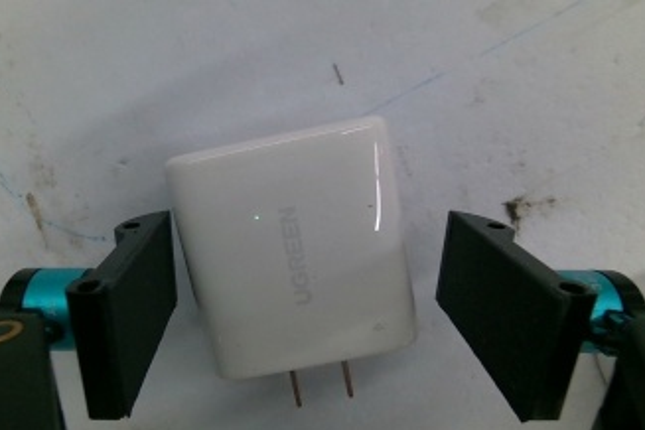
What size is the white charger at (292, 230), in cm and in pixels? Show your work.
Physical span ≈ 4.8 cm
Edge pixels: (273, 136), (319, 364)
Apparent span = √((319 - 273)² + (364 - 136)²) = 233 px
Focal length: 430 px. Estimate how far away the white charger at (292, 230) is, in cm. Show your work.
Depth = focal length × physical span / apparent span = 430 × 4.8 / 233 = 8.9 cm
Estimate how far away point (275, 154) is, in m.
0.083
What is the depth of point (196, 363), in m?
0.119
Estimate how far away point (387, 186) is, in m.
0.085
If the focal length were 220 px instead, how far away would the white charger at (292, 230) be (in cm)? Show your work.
Depth = focal length × physical span / apparent span = 220 × 4.8 / 233 = 4.5 cm
